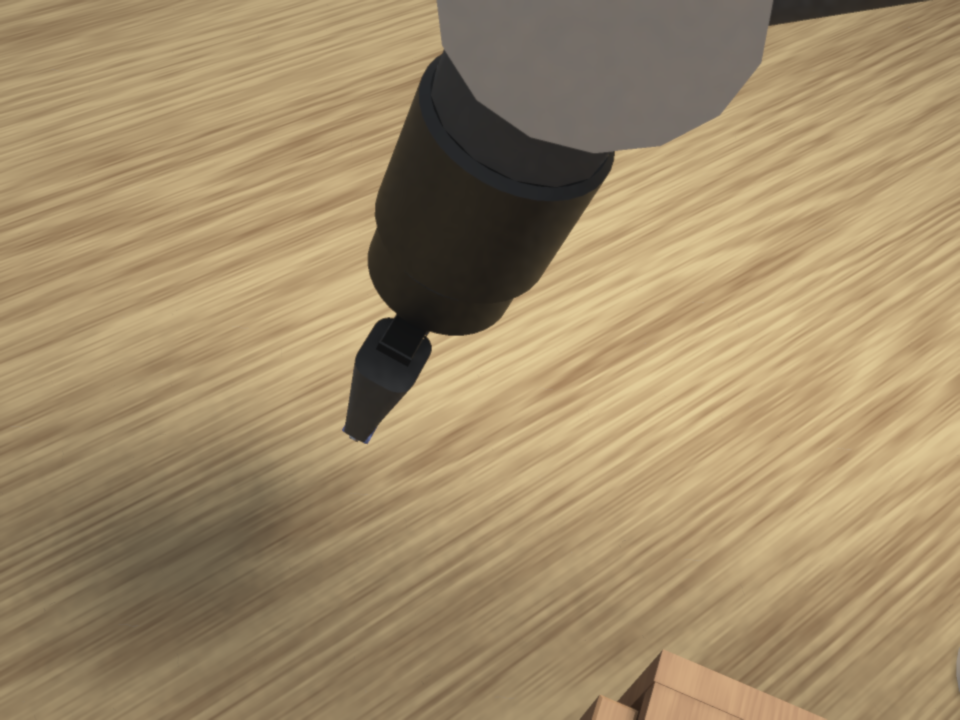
In this photo, does the spot at pixel (x=517, y=252) lie less than 6 inches from the point the shot was taken from? (yes/no)
No.
Estimate the distance between the camera and the spot at pixel (x=212, y=398). Round it. Write numbers in words.
Twenty-five inches.
Compare the spot at pixel (x=703, y=49) with the spot at pixel (x=715, y=685): which one is closer to the camera?
The spot at pixel (x=703, y=49).
nearer the camera? the spot at pixel (x=345, y=501) or the spot at pixel (x=771, y=380)
The spot at pixel (x=345, y=501).
